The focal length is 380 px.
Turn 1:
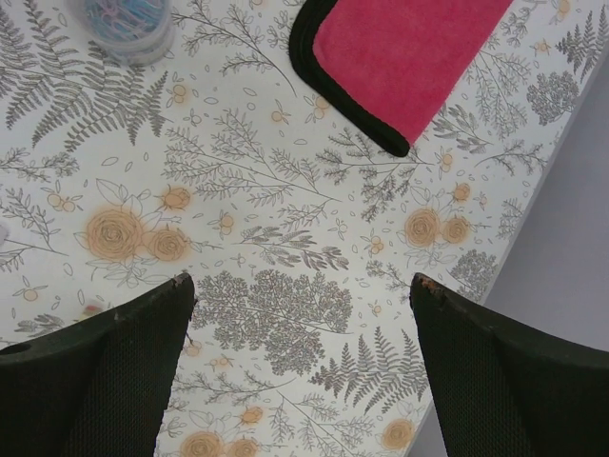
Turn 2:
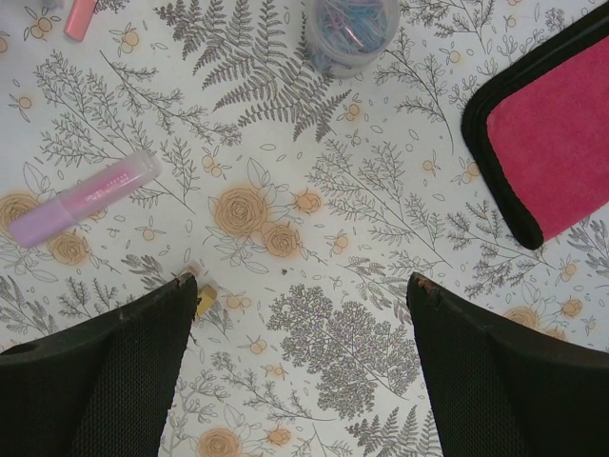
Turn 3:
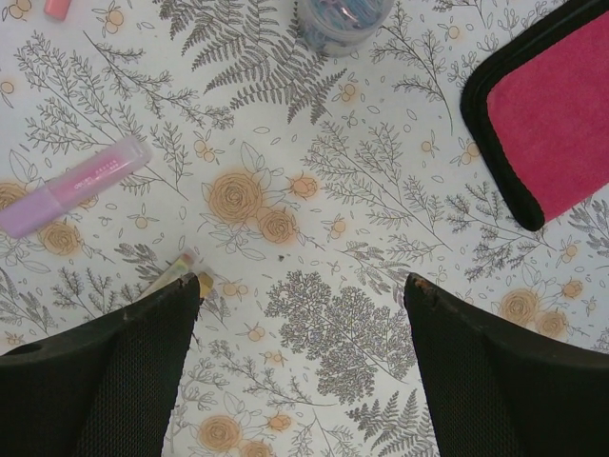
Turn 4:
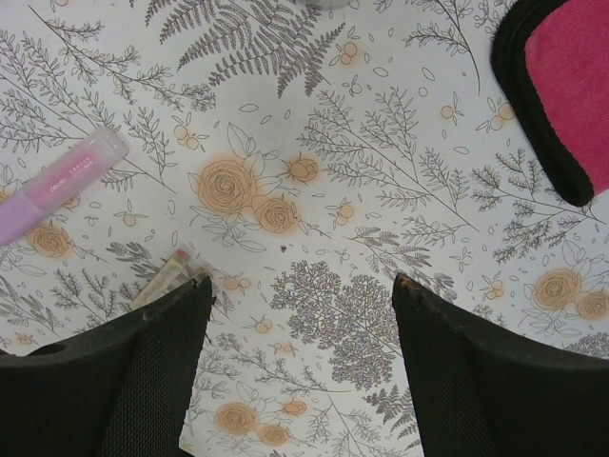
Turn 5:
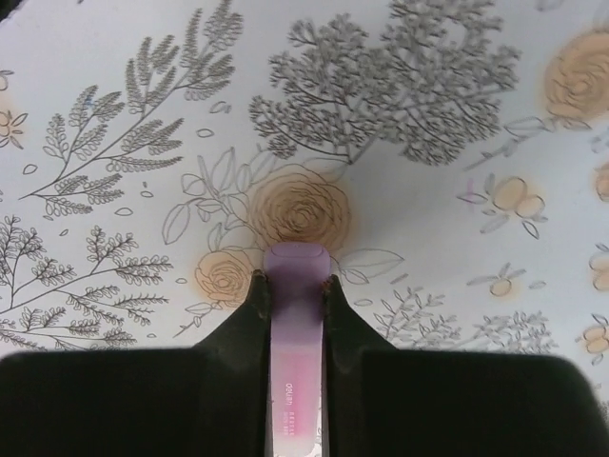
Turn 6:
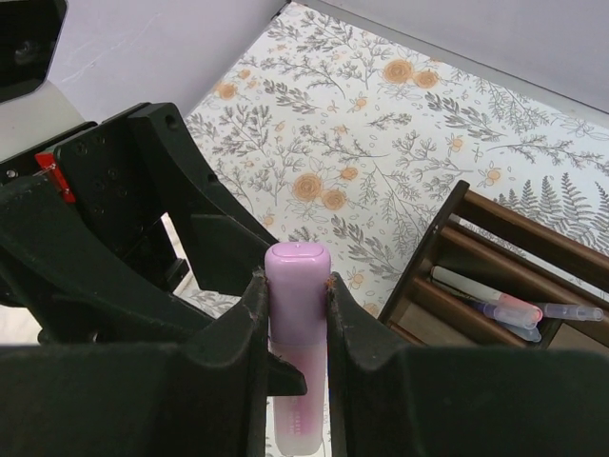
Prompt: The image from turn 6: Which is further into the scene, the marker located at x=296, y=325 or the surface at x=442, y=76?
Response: The surface at x=442, y=76 sits farther back.

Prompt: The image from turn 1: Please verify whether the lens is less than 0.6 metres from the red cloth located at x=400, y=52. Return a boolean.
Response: True

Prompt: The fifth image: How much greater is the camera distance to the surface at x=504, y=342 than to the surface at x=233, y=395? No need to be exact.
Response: by 0.11 metres

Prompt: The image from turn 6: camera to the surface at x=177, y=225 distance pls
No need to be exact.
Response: I'd say 0.19 metres.

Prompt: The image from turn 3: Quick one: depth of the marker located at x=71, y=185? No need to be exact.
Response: It's about 0.27 metres away.

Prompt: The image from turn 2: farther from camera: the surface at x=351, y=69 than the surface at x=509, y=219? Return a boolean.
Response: False

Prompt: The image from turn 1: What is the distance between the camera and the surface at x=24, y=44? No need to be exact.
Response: I'd estimate 0.25 metres.

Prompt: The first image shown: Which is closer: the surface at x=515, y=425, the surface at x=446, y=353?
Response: That's the surface at x=515, y=425.

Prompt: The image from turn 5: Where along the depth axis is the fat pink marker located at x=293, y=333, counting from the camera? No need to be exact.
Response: 0.14 metres, roughly.

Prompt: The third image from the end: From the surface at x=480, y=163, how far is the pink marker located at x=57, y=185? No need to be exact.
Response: Roughly 0.29 metres in a straight line.

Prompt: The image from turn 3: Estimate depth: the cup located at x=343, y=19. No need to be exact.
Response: Roughly 0.24 metres.

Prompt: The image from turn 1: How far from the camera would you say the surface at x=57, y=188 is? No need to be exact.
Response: The camera is 0.28 metres from the surface at x=57, y=188.

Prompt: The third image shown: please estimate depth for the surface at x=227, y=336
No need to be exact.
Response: It's 0.33 metres away.

